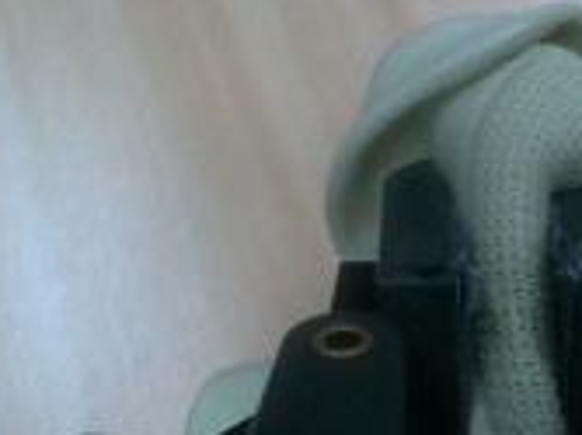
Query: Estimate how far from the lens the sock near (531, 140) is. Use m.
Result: 0.089 metres
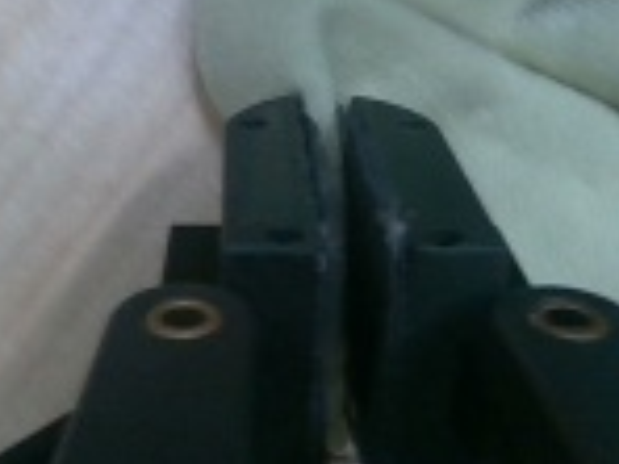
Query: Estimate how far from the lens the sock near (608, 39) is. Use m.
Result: 0.106 metres
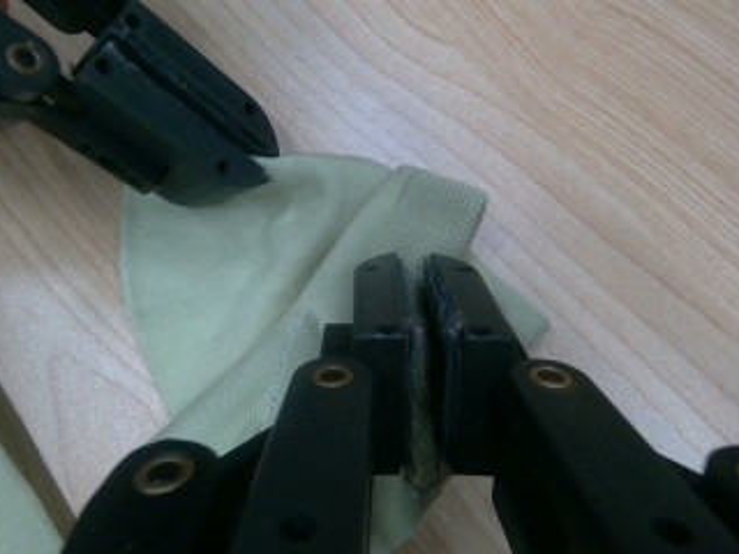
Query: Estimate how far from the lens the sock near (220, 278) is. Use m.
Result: 0.105 metres
